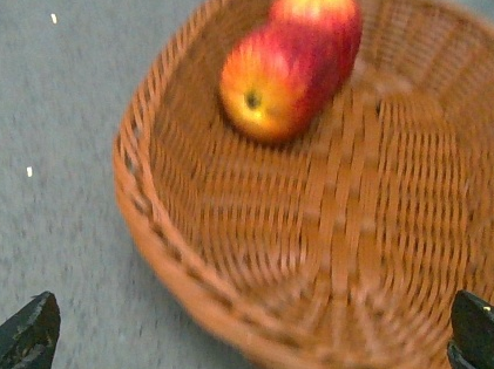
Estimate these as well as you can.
Q: In the image, is the brown wicker basket @ <320, 252> up or down from the apple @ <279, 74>?
A: Down.
Q: Suppose the fingers open to 3 cm. Is the apple narrow enough to slip between them?
A: No.
